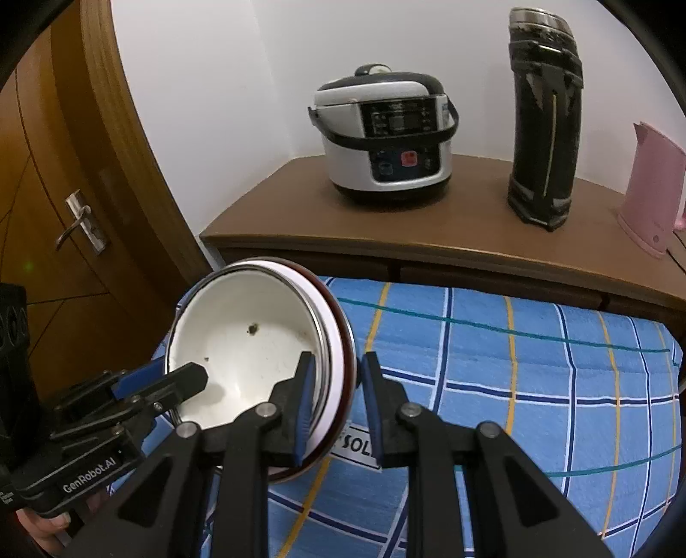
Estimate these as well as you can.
Q1. For this image, determine the depth of the point at x=358, y=109.
A1. 27.3 cm

Q2. For this image, determine the depth of the point at x=354, y=92.
A2. 25.9 cm

Q3. For this image, determine the depth of the point at x=325, y=204.
A3. 43.6 cm

Q4. For this image, determine the depth of the point at x=318, y=171.
A4. 57.3 cm

Q5. For this image, determine the depth of the point at x=126, y=418.
A5. 8.4 cm

Q6. For this image, determine the depth of the point at x=227, y=258.
A6. 49.5 cm

